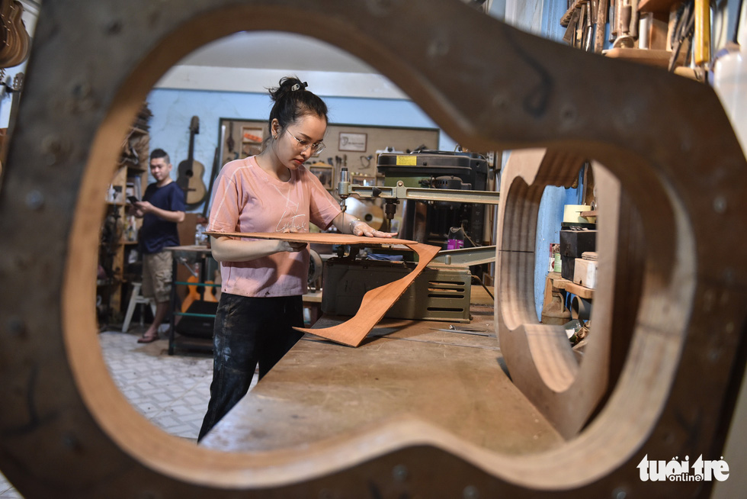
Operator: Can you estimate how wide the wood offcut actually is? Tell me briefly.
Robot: Edge to edge, the wood offcut spans 35 centimeters.
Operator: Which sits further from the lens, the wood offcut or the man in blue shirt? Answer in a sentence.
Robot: Of the man in blue shirt and the wood offcut, the one sitting further away is the man in blue shirt.
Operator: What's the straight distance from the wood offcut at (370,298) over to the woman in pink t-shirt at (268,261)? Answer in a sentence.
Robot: Measured in 3D, the distance from the wood offcut at (370,298) to the woman in pink t-shirt at (268,261) is 40 centimeters.
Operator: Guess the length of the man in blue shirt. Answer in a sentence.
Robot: Judging from the image, the man in blue shirt is about 146 centimeters long.
